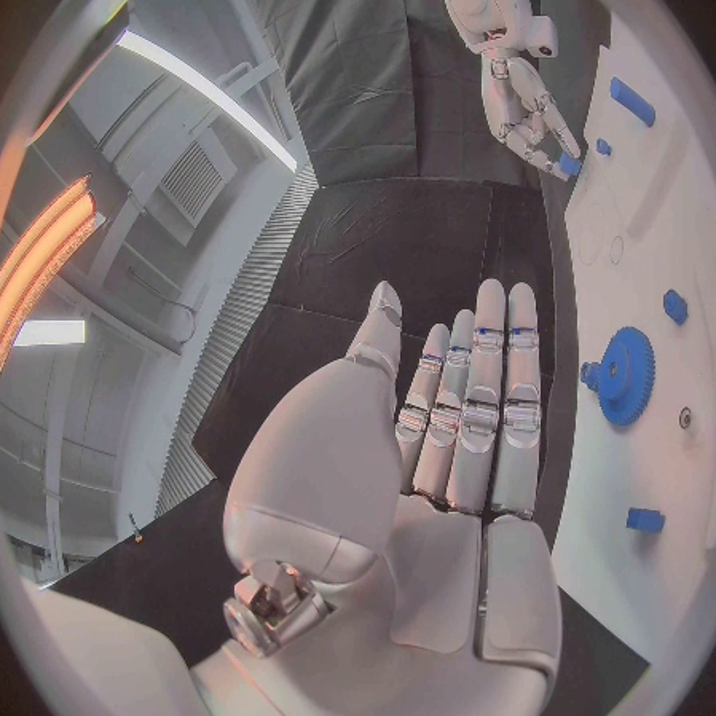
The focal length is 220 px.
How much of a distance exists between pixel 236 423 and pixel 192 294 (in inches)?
47.48

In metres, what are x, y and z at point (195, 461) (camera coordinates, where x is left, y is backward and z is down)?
(1.003, -1.054, 0.495)

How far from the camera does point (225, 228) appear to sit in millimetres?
1575

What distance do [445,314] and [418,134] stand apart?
33.94 inches

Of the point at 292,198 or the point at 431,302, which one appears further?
the point at 292,198

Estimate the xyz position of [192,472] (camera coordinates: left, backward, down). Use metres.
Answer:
(1.031, -1.038, 0.552)

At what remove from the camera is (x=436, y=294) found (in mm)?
778

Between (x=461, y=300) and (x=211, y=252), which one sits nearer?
(x=461, y=300)

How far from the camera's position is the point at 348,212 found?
3.536 ft

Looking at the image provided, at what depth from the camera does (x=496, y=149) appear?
74.7cm

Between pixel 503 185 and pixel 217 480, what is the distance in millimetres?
1775

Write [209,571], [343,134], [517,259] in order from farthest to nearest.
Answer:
[343,134], [517,259], [209,571]

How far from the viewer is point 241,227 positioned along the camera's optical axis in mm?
1572

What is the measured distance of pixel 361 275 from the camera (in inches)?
36.34

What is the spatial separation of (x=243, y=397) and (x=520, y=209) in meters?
1.509

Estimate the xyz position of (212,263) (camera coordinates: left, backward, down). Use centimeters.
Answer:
(120.1, -150.8, -62.9)

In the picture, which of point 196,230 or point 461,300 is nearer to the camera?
point 461,300

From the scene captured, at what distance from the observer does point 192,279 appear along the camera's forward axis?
4.849 feet

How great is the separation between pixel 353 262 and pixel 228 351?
0.867 metres

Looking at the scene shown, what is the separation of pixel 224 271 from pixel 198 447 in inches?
44.03

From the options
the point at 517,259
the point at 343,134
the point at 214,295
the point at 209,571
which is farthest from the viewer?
the point at 214,295

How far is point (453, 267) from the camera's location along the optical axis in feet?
2.575

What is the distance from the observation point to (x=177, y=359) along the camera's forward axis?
136.5 cm
